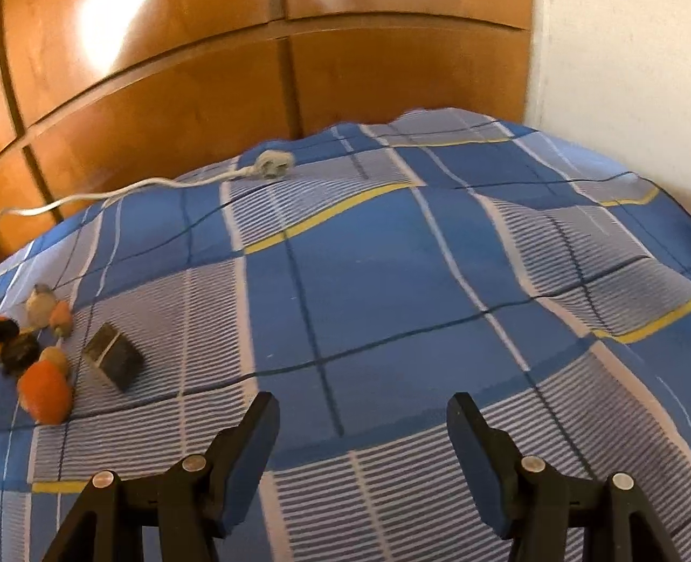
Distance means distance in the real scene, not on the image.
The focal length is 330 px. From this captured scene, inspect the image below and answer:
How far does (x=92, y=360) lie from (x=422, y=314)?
0.608 feet

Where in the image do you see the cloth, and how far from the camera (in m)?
(424, 283), 0.196 m

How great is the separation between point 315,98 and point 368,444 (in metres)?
0.408

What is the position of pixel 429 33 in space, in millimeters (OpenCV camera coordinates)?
(109, -346, 355)

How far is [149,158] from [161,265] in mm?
230

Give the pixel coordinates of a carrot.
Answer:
[60, 318]

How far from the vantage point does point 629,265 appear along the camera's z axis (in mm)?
157

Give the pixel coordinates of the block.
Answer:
(114, 356)

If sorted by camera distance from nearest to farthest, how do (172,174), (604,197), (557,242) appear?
(557,242) → (604,197) → (172,174)

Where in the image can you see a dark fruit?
[20,353]

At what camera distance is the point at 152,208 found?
27.7 centimetres

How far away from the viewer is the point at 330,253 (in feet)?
0.724

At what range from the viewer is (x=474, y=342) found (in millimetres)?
161

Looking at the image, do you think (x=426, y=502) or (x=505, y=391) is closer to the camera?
(x=426, y=502)

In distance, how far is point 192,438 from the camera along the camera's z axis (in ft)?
0.440

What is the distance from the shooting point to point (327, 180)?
238 millimetres

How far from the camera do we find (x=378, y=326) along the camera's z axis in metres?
0.175

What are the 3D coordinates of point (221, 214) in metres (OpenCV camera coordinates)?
(-0.099, -0.054, 0.248)

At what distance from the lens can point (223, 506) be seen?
5.9cm

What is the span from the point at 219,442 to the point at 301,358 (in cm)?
8.6

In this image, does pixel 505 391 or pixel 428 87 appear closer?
pixel 505 391

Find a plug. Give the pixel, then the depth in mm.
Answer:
(273, 165), 303 mm
